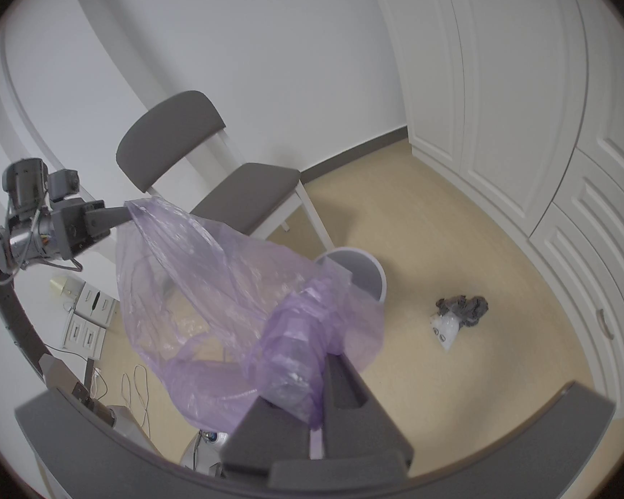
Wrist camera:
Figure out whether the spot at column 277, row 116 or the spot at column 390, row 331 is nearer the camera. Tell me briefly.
The spot at column 390, row 331, it seems.
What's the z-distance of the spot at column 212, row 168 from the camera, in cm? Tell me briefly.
The spot at column 212, row 168 sits about 89.9cm away.
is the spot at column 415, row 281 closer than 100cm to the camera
yes
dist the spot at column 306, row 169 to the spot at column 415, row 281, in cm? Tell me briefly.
Just about 91.6cm.
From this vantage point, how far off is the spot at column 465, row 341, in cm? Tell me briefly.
Its depth is about 43.4cm.
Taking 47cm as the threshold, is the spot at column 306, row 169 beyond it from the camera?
yes
